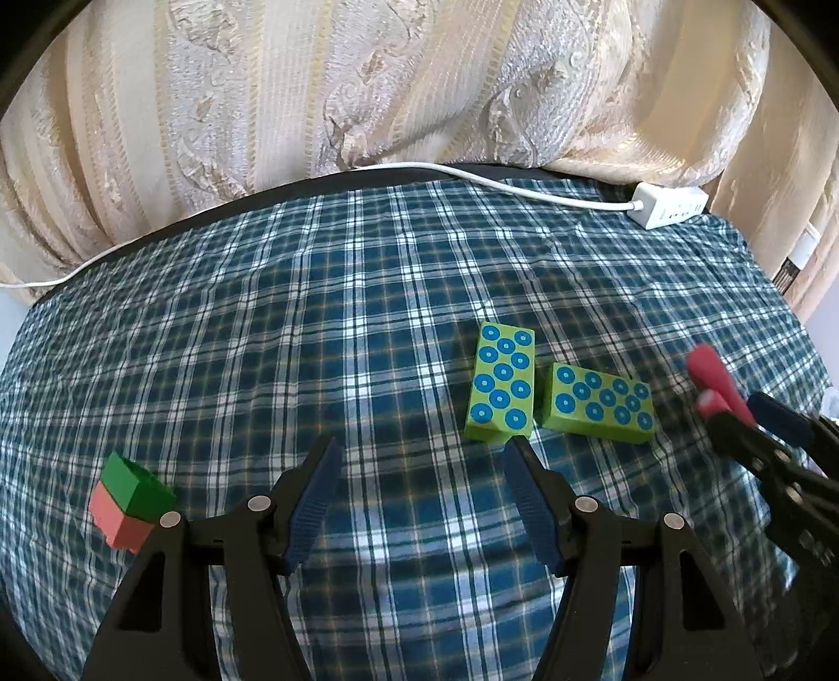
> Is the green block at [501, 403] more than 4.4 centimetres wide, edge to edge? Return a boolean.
False
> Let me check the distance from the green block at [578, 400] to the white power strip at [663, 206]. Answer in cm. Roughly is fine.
Approx. 27 centimetres
